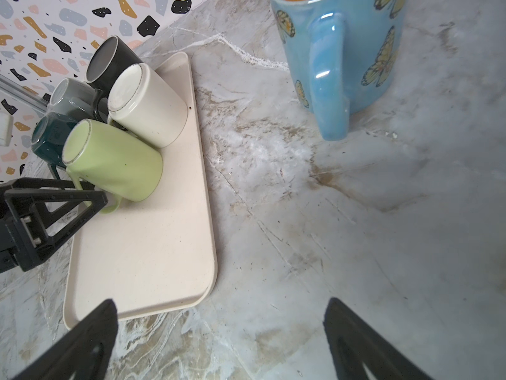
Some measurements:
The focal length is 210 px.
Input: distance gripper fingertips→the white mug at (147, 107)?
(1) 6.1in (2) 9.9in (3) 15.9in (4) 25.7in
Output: 2
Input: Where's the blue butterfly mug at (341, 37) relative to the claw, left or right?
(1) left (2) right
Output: 2
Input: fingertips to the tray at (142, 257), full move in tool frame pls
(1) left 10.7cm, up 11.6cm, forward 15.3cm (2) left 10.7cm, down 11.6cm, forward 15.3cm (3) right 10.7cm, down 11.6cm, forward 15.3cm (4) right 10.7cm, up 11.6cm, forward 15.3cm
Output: 2
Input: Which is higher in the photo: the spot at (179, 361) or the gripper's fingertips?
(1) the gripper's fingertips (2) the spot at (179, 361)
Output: 1
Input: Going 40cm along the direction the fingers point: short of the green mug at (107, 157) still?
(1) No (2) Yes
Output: 1
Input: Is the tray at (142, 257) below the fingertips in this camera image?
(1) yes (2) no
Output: 2
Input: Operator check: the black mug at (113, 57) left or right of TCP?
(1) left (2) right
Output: 1
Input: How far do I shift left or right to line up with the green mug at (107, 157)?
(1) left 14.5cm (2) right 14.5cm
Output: 1
